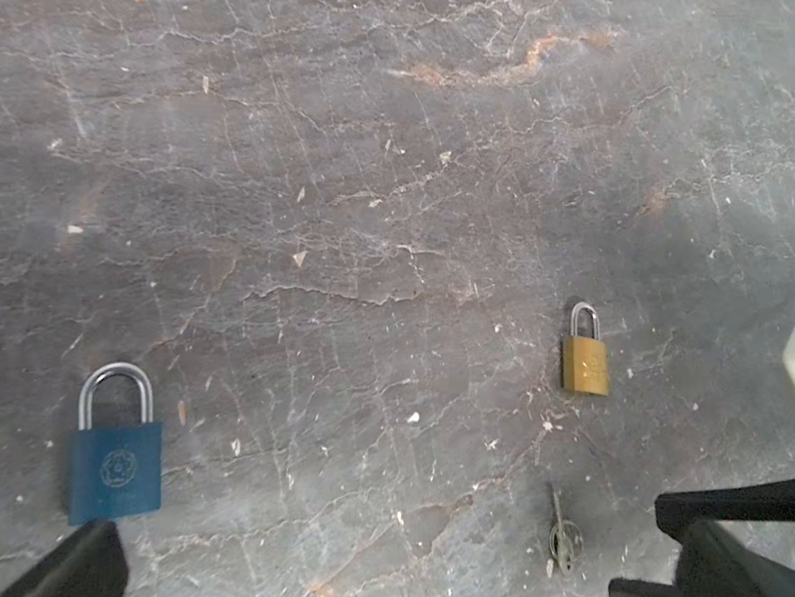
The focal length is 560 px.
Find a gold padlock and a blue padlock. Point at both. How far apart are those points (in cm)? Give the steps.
Gold padlock: pixel (582, 349), depth ≈ 26.7 cm
Blue padlock: pixel (112, 453), depth ≈ 16.5 cm
Difference across the image ≈ 17.4 cm
Depth difference = 26.7 − 16.5 = 10.2 cm
Straight-line distance = √(difference across the image² + depth difference²) = √(17.4² + 10.2²) = 20.2 cm
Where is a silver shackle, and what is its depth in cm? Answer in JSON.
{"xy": [129, 370], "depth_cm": 17.9}
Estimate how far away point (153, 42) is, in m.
0.211
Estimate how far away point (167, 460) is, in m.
0.181
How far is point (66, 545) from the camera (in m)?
0.083
